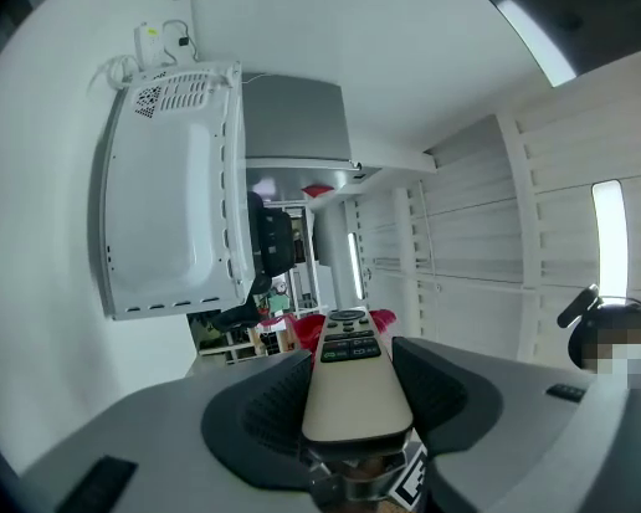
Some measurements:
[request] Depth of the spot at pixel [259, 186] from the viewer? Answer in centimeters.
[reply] 91.7
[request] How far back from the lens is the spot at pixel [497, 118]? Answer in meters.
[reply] 0.874
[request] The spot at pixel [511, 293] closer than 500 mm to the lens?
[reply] no
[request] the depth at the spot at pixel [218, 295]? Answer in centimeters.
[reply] 27.1
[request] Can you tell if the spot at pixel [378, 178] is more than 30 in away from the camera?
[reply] yes
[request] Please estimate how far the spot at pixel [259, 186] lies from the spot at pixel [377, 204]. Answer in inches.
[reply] 100.6
